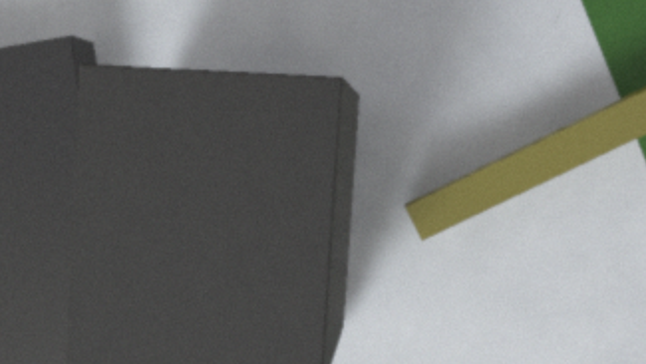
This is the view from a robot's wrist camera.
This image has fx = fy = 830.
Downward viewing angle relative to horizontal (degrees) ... 84 degrees
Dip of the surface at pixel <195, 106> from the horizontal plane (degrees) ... 0 degrees
